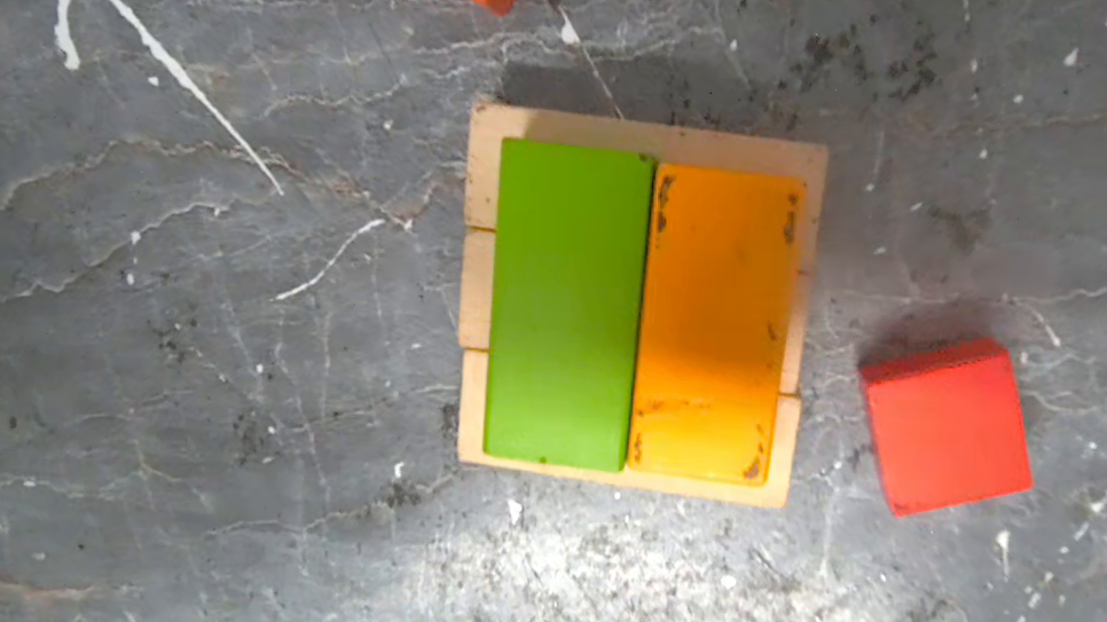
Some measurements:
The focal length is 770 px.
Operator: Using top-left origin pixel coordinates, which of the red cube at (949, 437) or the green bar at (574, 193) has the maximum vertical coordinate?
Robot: The red cube.
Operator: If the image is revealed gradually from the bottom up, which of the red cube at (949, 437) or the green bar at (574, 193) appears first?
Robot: The red cube.
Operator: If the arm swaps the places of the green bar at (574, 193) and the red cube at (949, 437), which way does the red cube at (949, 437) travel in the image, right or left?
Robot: Left.
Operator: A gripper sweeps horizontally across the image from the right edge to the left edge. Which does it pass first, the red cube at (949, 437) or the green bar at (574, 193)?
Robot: The red cube.
